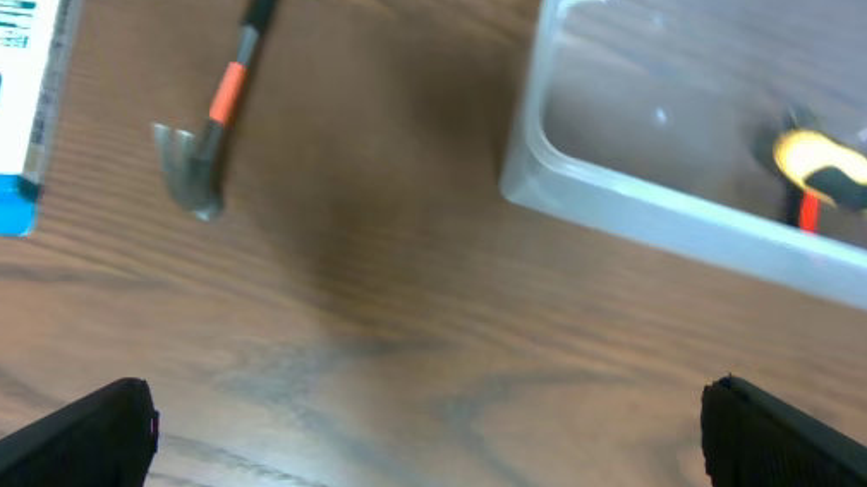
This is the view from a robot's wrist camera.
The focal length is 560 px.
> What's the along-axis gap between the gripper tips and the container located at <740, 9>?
Approximately 317mm.
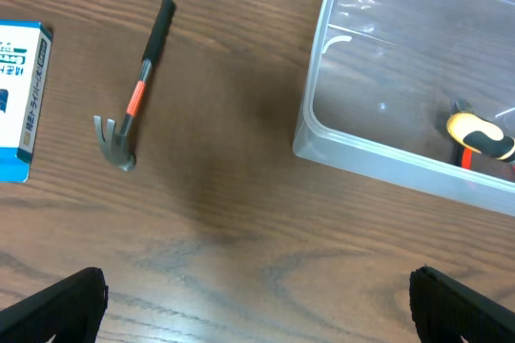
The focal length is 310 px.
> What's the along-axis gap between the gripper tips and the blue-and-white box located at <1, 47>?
Approximately 228mm.
